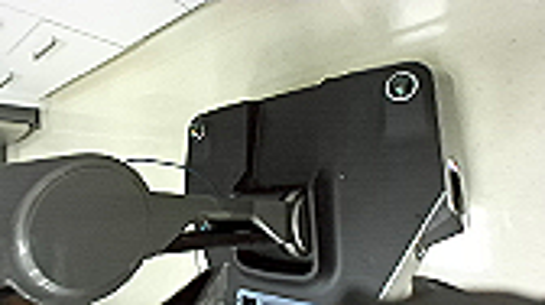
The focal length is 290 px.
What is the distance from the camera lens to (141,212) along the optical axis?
0.964 feet

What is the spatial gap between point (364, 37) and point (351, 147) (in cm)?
45.5

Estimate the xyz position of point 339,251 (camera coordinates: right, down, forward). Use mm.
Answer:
(124, 183, 540)

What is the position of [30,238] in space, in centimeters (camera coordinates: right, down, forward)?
(-19.4, 6.9, 23.5)

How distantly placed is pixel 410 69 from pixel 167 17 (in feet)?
3.37

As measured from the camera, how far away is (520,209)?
2.124 feet

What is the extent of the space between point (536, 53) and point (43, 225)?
918 millimetres

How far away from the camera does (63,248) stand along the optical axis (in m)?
0.25

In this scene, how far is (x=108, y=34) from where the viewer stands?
1281mm

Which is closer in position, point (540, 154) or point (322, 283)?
point (322, 283)

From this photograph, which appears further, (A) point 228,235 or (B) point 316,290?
(B) point 316,290

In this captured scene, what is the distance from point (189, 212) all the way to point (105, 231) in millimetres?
94

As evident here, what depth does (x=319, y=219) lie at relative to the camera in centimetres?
55.7

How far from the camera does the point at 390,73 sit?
1.763 ft

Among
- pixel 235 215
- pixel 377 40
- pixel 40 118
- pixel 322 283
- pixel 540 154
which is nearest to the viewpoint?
pixel 235 215

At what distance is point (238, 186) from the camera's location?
2.326 feet

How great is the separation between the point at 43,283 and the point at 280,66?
2.921 feet

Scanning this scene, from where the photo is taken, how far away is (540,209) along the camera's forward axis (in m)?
0.63

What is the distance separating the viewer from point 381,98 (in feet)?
1.78

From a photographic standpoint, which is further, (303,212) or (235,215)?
(303,212)

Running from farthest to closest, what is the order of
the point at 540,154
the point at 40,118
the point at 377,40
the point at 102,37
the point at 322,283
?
the point at 40,118, the point at 102,37, the point at 377,40, the point at 540,154, the point at 322,283

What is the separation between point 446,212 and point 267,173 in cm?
38.1

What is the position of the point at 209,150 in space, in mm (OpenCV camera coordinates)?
(-170, -4, 794)
